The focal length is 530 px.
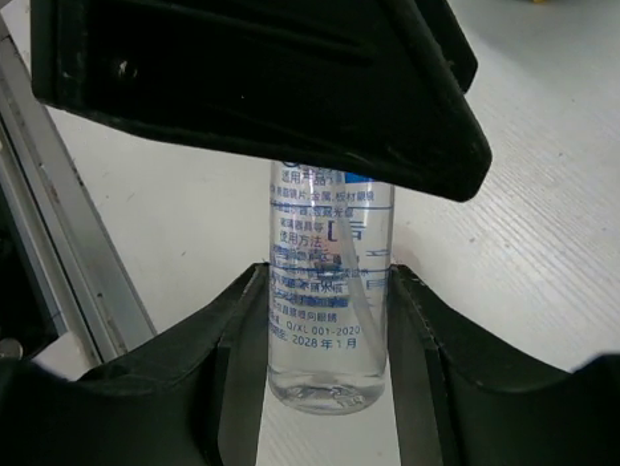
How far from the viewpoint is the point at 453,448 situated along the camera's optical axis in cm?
6.4

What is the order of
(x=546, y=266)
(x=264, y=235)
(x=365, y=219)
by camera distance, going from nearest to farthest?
1. (x=365, y=219)
2. (x=546, y=266)
3. (x=264, y=235)

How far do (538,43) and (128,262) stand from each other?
32.0 centimetres

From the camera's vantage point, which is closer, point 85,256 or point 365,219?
point 365,219

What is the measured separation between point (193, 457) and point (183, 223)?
12.53 inches

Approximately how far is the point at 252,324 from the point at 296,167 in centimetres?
3.9

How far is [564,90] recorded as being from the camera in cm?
31.7

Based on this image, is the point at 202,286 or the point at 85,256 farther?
the point at 85,256

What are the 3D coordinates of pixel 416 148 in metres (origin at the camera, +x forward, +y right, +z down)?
(0.105, 0.022, -0.017)

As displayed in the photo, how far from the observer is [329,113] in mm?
103

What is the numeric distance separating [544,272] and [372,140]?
21.8cm

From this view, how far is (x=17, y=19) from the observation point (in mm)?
533

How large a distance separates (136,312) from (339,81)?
0.302 m

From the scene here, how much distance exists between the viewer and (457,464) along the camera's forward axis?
0.063 m

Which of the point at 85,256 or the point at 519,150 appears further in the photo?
the point at 85,256

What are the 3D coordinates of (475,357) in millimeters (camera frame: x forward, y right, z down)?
(80, 25, 19)

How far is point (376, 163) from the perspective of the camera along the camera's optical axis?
0.353 ft

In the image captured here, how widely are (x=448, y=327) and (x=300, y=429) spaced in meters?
0.226

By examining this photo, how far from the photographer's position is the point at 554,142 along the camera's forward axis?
308mm

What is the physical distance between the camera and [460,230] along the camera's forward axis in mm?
308

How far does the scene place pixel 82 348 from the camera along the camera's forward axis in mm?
363

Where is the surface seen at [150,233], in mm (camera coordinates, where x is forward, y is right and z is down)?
(381, -114, 0)

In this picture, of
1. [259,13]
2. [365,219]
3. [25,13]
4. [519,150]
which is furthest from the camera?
[25,13]
